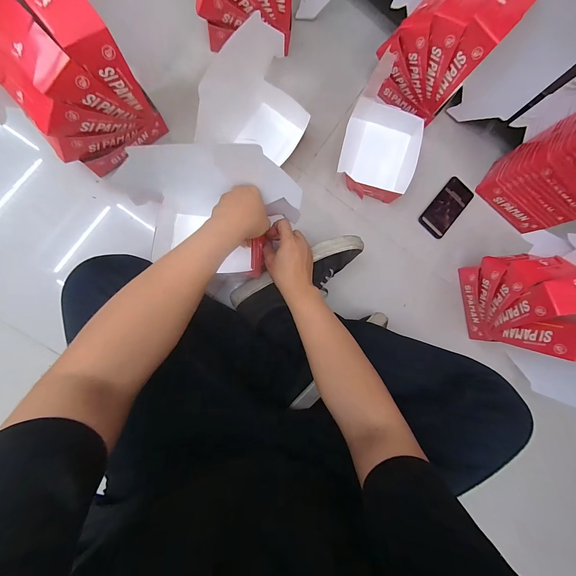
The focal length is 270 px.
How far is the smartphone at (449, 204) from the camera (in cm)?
64.5
